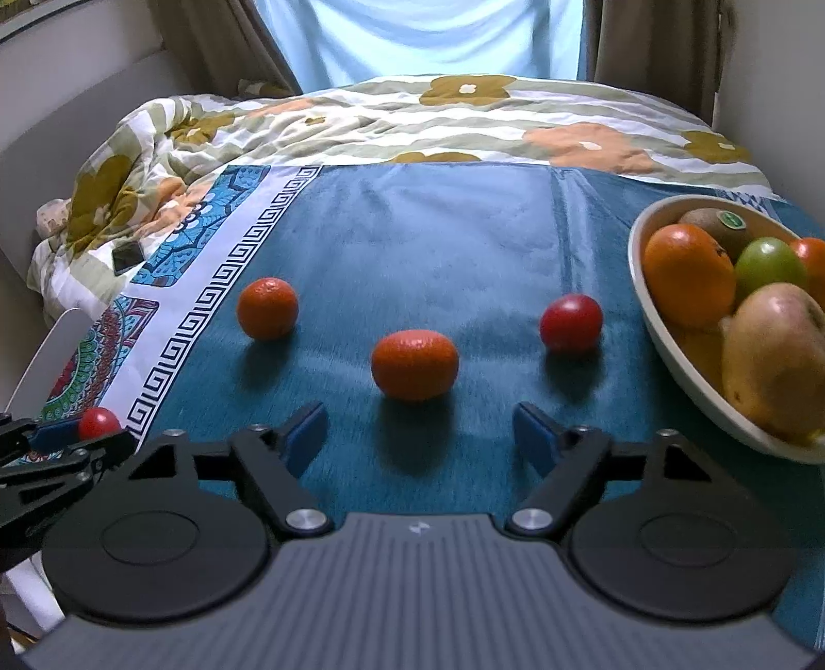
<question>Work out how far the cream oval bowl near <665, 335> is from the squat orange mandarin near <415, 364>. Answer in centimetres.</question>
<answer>Estimated: 11.1 centimetres.</answer>
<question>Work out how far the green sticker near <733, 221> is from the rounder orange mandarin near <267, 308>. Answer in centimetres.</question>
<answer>Estimated: 28.5 centimetres.</answer>
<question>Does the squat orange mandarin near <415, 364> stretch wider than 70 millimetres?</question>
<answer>No.</answer>
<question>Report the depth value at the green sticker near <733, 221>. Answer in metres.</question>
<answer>It's roughly 0.174 metres from the lens.</answer>
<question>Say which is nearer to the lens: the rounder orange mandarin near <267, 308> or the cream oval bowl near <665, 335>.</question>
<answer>Going with the cream oval bowl.</answer>
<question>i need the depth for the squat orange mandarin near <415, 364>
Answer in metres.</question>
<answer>It's 0.162 metres away.</answer>
